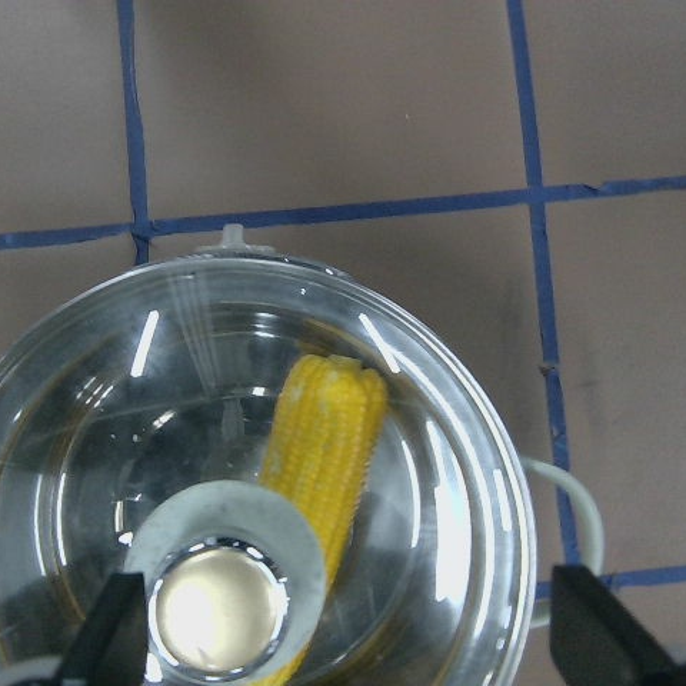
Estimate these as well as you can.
finger alignment to the chrome-and-cream knob: Left: 3.7 centimetres and down: 3.0 centimetres
forward end effector travel left to the chrome-and-cream knob: 3.9 centimetres
